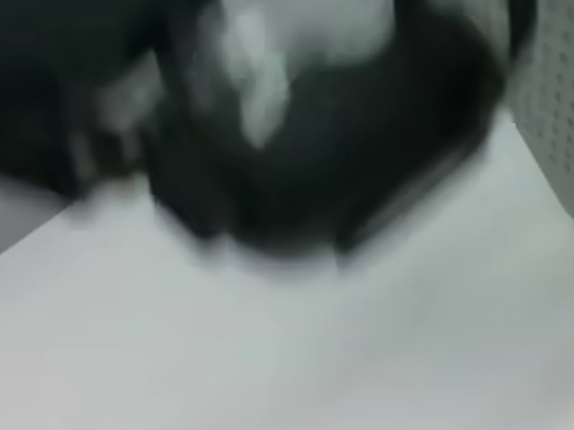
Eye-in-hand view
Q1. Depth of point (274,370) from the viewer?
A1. The camera is 21.1 in from point (274,370).

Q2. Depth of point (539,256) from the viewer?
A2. The camera is 19.8 in from point (539,256).

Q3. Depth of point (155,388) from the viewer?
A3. The camera is 22.5 in from point (155,388).

